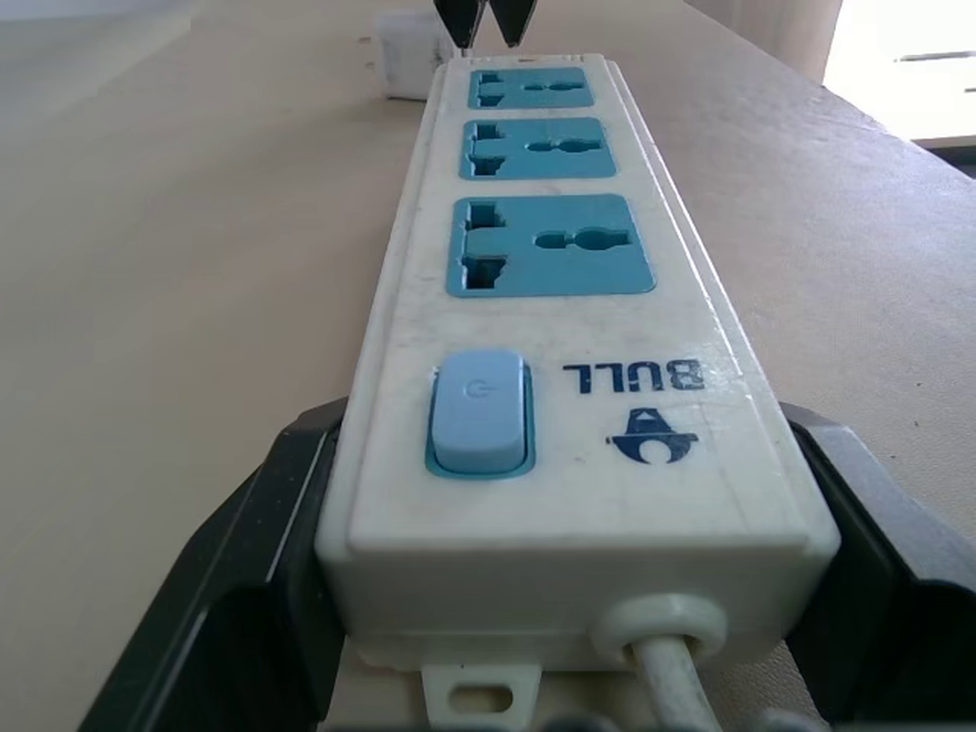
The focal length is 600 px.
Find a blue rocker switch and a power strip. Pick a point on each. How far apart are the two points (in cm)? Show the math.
Blue rocker switch: at (479, 392), depth ~ 7.3 cm
Power strip: at (571, 481), depth ~ 6.8 cm
Difference in the image plane ~ 1.4 cm
Depth difference = 7.3 - 6.8 = 0.5 cm
Straight-line distance = sqrt(difference in the image plane**2 + depth difference**2) = sqrt(1.4**2 + 0.5**2) = 1.5 cm
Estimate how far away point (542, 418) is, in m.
0.074
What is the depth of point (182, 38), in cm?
39.5
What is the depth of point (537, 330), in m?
0.087
